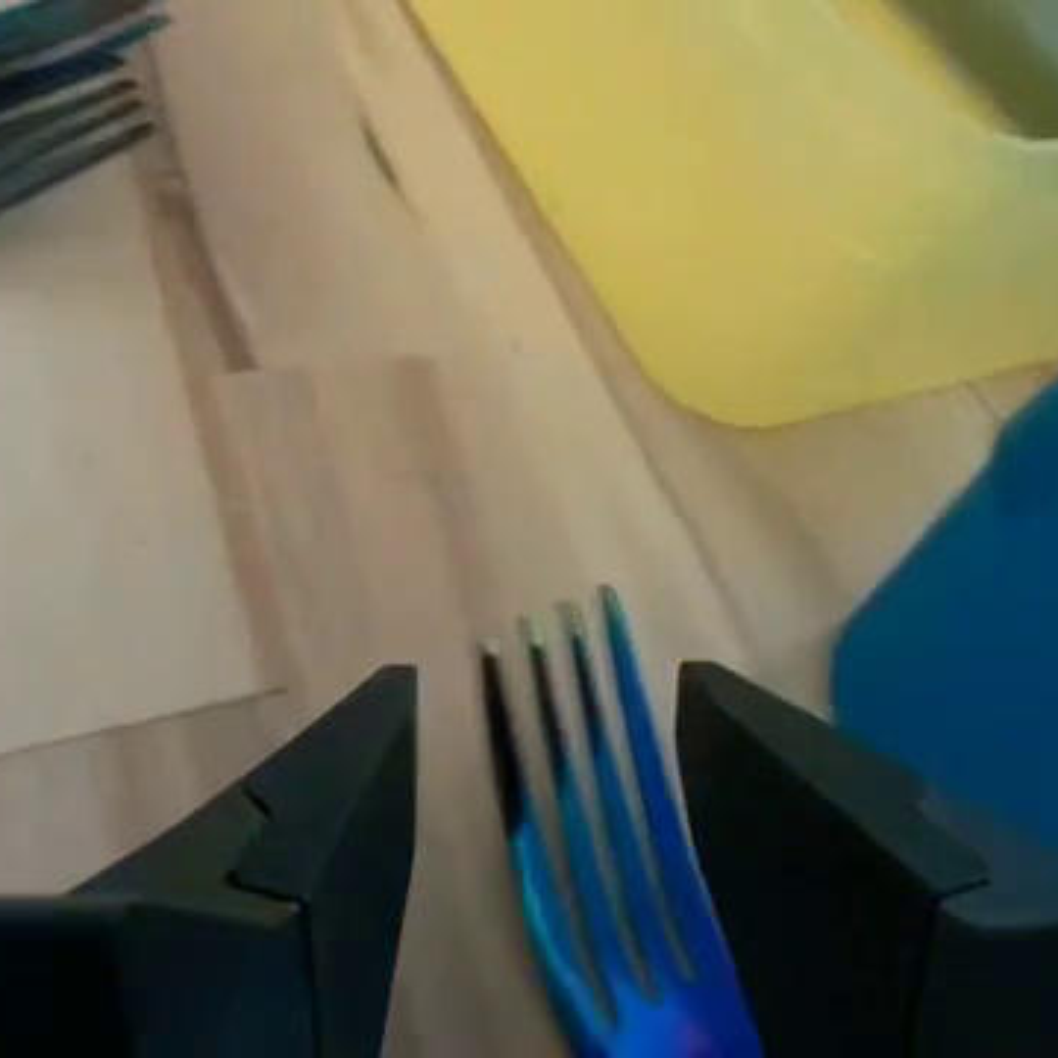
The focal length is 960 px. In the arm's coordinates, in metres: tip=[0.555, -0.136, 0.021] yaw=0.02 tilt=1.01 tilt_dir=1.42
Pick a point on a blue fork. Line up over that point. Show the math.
Blue fork: at (568, 792)
Where the gripper would land: (512, 755)
Gap right in the image ≈ 0.008 m
Gap up in the image ≈ -0.004 m
Image right, in the arm's axes = (cos(yaw), sin(yaw)) = (cos(0.02), sin(0.02)) = (1.000, 0.020)
Image up, in the arm's axes = (-sin(yaw), cos(yaw)) = (-0.020, 1.000)
Move = gap right · image right + gap up · image up = 0.008 · (1.000, 0.020) + (-0.004) · (-0.020, 1.000) = (0.008, -0.004) m
Goal = tip + move = (0.555, -0.136) + (0.008, -0.004) = (0.563, -0.140) m
Length of the move = √(0.008² + (-0.004)²) = 0.009 m
Lined up before moving (within 0.02 m)? 0.009 < 0.02, so yes
